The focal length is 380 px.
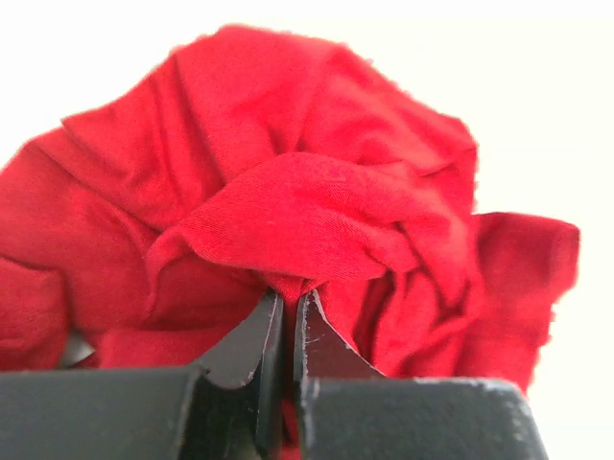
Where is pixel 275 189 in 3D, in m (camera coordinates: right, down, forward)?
(-0.013, -0.015, 0.127)

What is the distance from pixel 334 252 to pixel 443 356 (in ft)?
0.30

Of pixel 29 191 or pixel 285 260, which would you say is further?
pixel 29 191

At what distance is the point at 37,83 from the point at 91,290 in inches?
3.65

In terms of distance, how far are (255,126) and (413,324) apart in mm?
108

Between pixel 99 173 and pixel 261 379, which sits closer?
pixel 261 379

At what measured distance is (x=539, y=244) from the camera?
0.624 ft

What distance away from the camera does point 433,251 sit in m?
0.16

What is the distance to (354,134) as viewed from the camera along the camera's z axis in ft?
0.53

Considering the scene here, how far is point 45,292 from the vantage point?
0.14 metres

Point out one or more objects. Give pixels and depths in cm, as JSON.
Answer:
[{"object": "deep red soft cloth t-shirt", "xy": [288, 201], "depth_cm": 12.7}]

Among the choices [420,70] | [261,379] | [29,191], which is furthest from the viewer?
[420,70]

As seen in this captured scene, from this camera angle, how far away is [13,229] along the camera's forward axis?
0.14 m

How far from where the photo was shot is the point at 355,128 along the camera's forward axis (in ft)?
0.53

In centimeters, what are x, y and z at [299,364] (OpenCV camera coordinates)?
(-0.3, 2.8, 7.8)

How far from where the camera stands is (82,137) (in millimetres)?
141

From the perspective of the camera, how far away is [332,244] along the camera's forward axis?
12.8cm

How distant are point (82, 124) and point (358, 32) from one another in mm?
134
